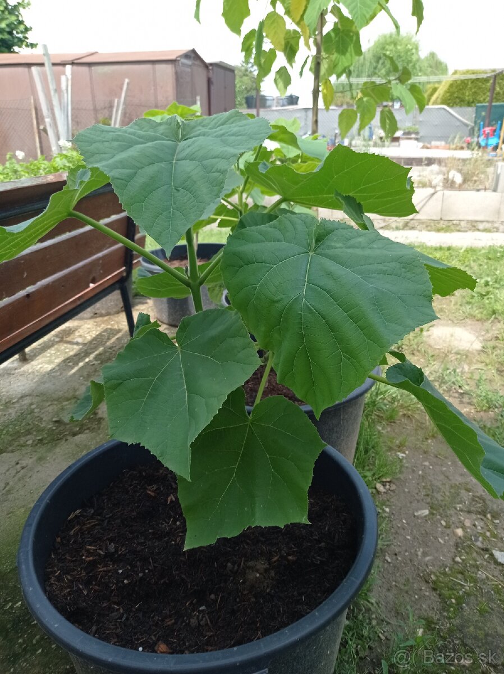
Q1. which one is more distant the plant stalk located at x=316, y=77 or pixel x=51, y=384
A1. pixel x=51, y=384

Q2. which one is more distant pixel x=387, y=305 or pixel x=331, y=481
A2. pixel x=331, y=481

Q3. Say the depth of pixel x=250, y=552.
A3. 1.65 m

Q4. So how far is pixel x=331, y=481 from the plant stalk located at x=316, y=77?
A4. 1.51 m

